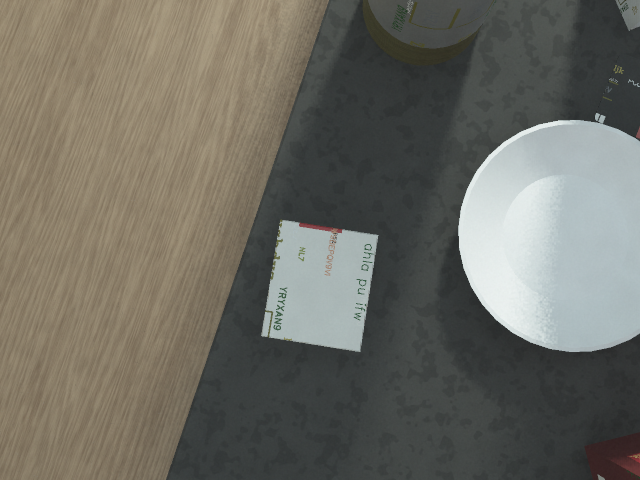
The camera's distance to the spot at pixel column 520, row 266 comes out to 56.1 centimetres.
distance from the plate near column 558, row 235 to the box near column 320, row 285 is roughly 17.4 centimetres
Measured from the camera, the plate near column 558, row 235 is 56.3 centimetres away.
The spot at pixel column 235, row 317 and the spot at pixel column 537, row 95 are 26.9 centimetres apart.
